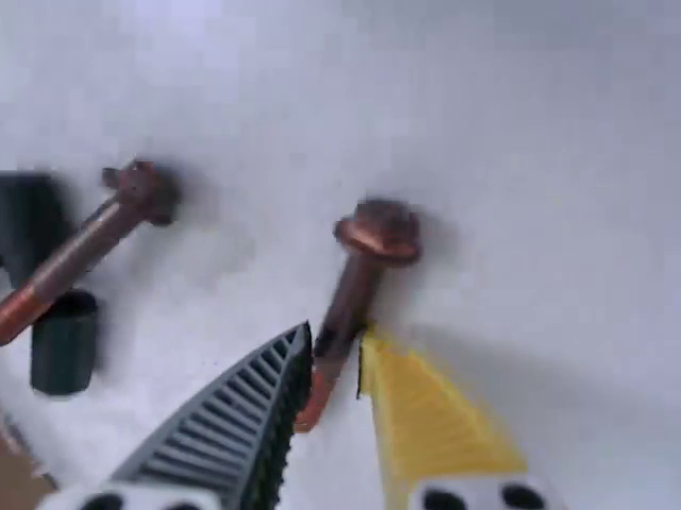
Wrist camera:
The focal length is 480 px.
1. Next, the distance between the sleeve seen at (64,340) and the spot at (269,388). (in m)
Best guess: 0.082 m.
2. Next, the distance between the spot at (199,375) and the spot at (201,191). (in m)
Best guess: 0.062 m.
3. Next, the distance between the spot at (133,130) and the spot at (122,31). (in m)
Best guess: 0.025 m.
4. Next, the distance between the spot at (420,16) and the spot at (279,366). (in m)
Best guess: 0.084 m.
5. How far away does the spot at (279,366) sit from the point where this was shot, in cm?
It's roughly 11.2 cm from the lens.
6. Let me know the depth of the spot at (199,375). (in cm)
The depth is 15.8 cm.
